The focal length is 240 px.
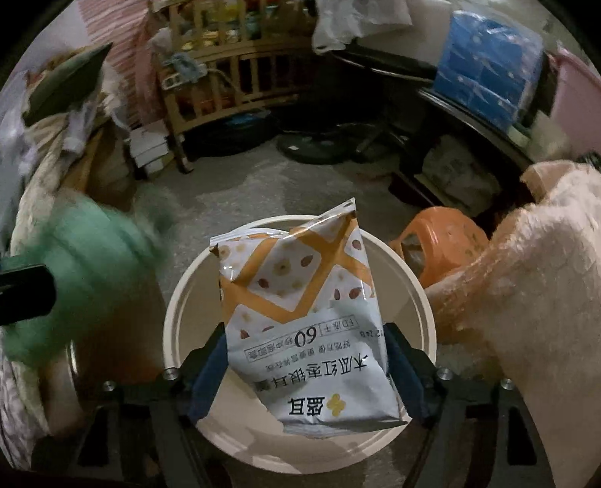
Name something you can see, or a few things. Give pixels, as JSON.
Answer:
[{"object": "green cloth", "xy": [80, 270]}]

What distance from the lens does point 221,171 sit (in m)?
0.950

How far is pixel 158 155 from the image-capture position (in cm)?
87.9

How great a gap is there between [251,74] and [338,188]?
64.2cm

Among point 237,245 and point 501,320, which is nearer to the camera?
point 237,245

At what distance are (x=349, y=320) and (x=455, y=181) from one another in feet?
2.387

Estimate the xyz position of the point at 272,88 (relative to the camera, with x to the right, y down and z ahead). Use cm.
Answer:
(-12.7, -72.4, 90.7)

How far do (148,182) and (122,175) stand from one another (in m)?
0.191

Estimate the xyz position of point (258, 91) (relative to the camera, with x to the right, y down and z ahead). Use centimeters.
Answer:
(-18.7, -69.3, 88.7)

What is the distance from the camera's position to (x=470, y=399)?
4.7cm

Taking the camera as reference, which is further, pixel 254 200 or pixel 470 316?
pixel 254 200

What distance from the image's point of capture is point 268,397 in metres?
0.095

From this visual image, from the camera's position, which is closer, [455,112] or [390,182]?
[455,112]

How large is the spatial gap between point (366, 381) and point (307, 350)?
0.031 m

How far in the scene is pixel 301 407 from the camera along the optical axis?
88 mm

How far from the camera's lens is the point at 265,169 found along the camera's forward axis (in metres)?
0.951

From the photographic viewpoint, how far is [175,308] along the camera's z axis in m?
0.200

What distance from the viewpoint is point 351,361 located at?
0.092 metres
